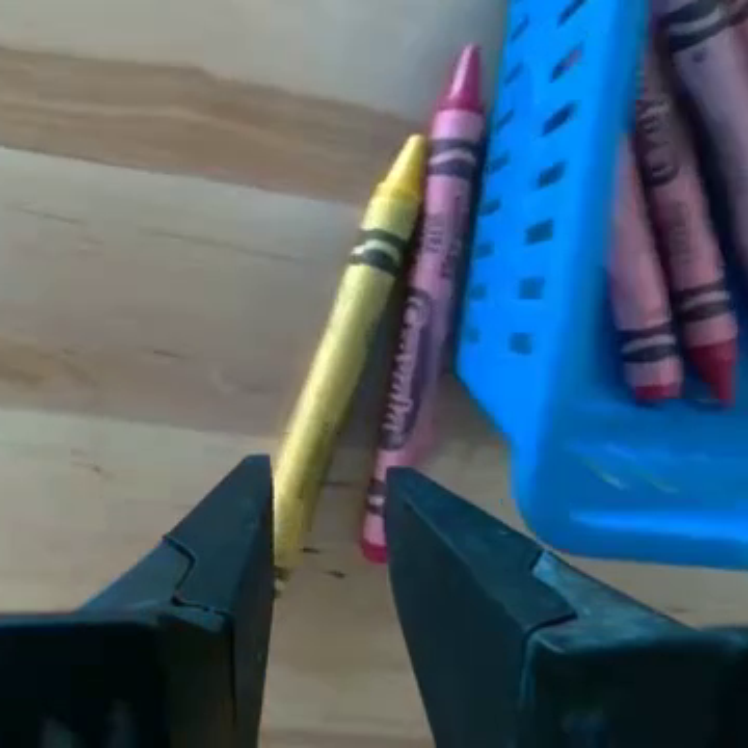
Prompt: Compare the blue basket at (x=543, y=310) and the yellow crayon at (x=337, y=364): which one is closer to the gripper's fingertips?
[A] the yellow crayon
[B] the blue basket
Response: [A] the yellow crayon

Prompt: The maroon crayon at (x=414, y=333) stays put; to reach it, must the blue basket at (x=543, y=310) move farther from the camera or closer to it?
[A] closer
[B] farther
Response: [B] farther

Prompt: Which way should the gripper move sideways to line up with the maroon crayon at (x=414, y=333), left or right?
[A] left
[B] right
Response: [B] right

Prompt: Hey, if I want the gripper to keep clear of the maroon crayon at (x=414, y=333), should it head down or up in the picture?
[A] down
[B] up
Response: [A] down

